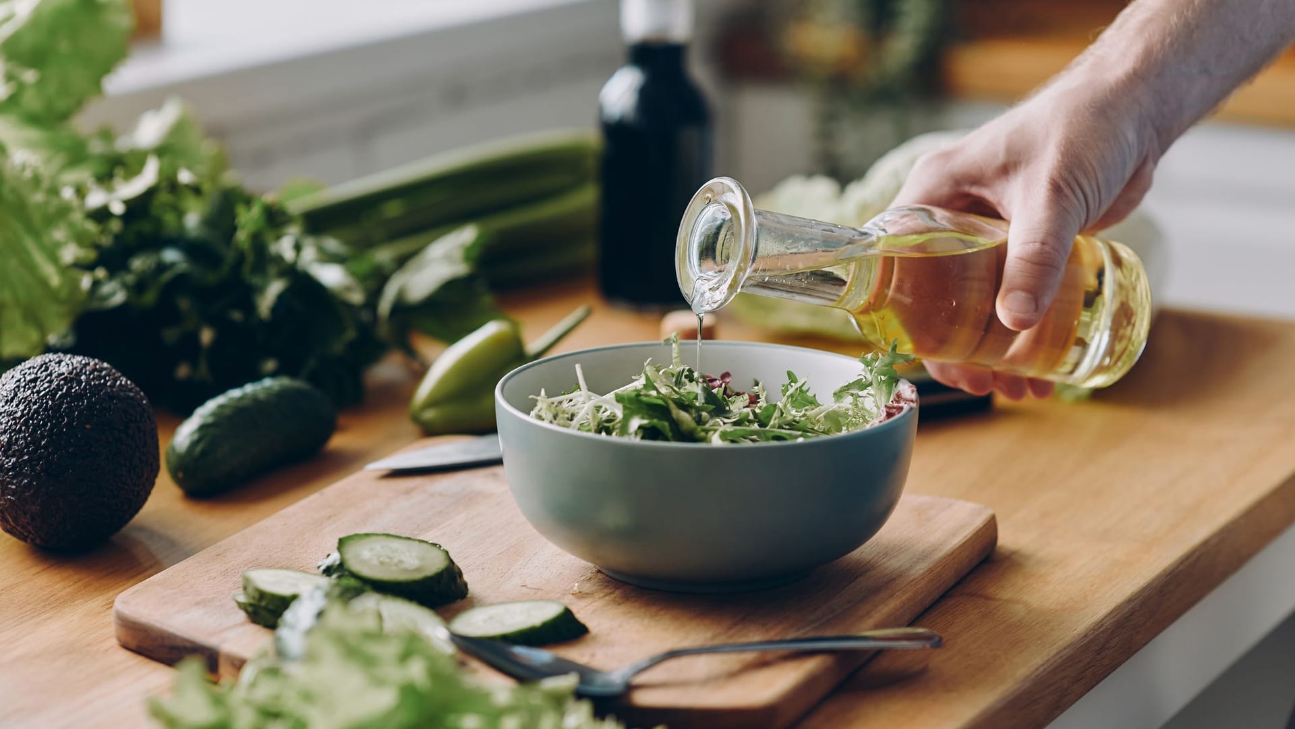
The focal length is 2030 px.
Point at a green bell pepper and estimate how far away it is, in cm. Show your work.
Pixel: (478, 375)
Edge pixels: (415, 422), (587, 306)
Span in pixels = sqrt((587 - 415)^2 + (422 - 306)^2) = 207 px
Physical span ≈ 10.0 cm
Depth = focal length * physical span / span in pixels = 2030 * 10.0 / 207 = 98.1 cm
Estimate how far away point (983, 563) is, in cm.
82.5
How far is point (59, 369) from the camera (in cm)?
81.8
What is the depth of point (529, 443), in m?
0.74
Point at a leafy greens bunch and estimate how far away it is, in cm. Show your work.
Pixel: (723, 406)
Edge pixels: (531, 412), (894, 398)
Span in pixels = sqrt((894 - 531)^2 + (412 - 398)^2) = 363 px
Physical span ≈ 13.7 cm
Depth = focal length * physical span / span in pixels = 2030 * 13.7 / 363 = 76.6 cm
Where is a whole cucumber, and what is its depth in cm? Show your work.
Pixel: (249, 435)
Edge pixels: (167, 468), (329, 401)
Span in pixels = sqrt((329 - 167)^2 + (468 - 401)^2) = 175 px
Physical span ≈ 7.8 cm
Depth = focal length * physical span / span in pixels = 2030 * 7.8 / 175 = 90.5 cm
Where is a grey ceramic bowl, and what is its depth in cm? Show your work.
Pixel: (701, 481)
Edge pixels: (506, 462), (899, 493)
Span in pixels = sqrt((899 - 506)^2 + (493 - 462)^2) = 394 px
Physical span ≈ 14.1 cm
Depth = focal length * physical span / span in pixels = 2030 * 14.1 / 394 = 72.6 cm
